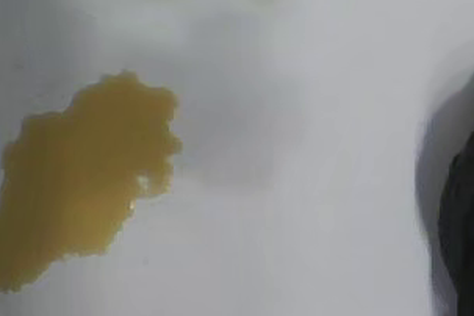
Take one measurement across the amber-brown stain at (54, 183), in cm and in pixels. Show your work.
True size ≈ 5.7 cm
Edge pixels: (23, 124), (92, 254)
Size in the image = √((92 − 23)² + (254 − 124)²) = 147 px
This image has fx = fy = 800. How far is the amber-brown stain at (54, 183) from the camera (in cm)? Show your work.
Distance from the camera = focal length × true size ÷ size in the image = 800 × 5.7 ÷ 147 = 31.0 cm
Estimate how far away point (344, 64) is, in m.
0.280
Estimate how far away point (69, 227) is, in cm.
30.8
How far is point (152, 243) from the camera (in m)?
0.299
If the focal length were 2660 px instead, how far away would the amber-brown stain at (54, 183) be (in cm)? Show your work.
Distance from the camera = focal length × true size ÷ size in the image = 2660 × 5.7 ÷ 147 = 103.1 cm
